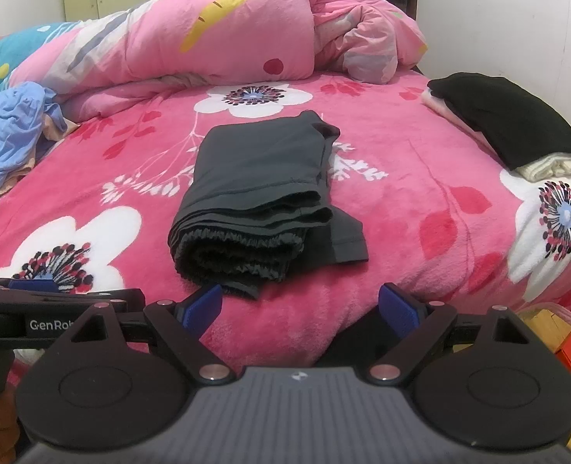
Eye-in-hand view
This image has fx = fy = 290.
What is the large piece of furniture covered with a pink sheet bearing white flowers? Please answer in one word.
Bed
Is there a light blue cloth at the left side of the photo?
Yes, a light blue cloth is at the left side.
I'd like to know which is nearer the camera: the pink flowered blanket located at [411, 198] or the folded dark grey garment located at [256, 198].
The folded dark grey garment
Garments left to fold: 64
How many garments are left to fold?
64 garments
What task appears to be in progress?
Folding clothes on a bed
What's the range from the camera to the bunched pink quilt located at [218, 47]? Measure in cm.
51.9 centimetres
